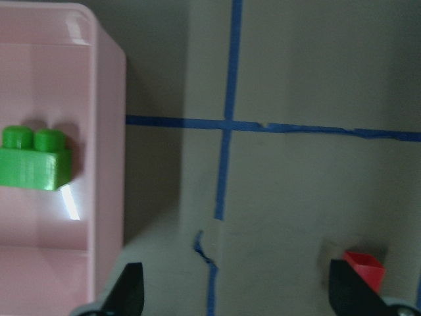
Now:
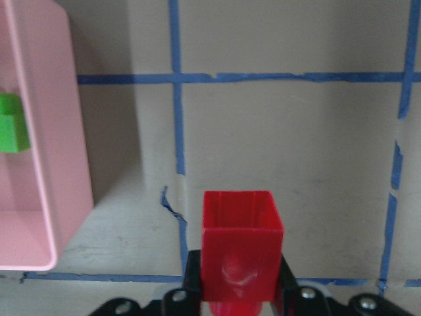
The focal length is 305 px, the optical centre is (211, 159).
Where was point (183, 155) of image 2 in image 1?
[225, 201]
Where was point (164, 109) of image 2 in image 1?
[210, 154]
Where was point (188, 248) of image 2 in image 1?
[215, 295]
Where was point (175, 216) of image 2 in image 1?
[207, 262]
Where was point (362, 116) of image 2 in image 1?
[406, 175]
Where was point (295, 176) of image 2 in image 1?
[336, 228]
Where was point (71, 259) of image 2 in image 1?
hidden
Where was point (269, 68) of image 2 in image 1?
[320, 121]
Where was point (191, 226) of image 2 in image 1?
[222, 272]
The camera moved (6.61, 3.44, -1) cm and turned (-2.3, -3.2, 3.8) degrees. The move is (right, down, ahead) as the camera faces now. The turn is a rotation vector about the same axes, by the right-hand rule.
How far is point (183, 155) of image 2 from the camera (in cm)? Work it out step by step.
Match in image 1: (225, 201)
Lens distortion: small
With the camera's turn undone = (225, 201) rotated by (2.3, 3.2, -3.8) degrees = (244, 187)
Disparity in x = 244 - 183 = 61 px
Pixels from centre = 244 - 211 = 33 px
Depth = (focal length * move right - pixels from centre * move ahead) / disparity = (305 * 6.61 - 33 * (-1)) / 61 = (2016.05 - (-33)) / 61 = 2049.05 / 61 = 33.6 cm
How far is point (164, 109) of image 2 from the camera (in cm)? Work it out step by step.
Match in image 1: (210, 154)
Lens distortion: small
With the camera's turn undone = (210, 154) rotated by (2.3, 3.2, -3.8) degrees = (226, 141)
Disparity in x = 226 - 164 = 62 px
Pixels from centre = 226 - 211 = 15 px
Depth = (focal length * move right - pixels from centre * move ahead) / disparity = (305 * 6.61 - 15 * (-1)) / 62 = (2016.05 - (-15)) / 62 = 2031.05 / 62 = 32.8 cm
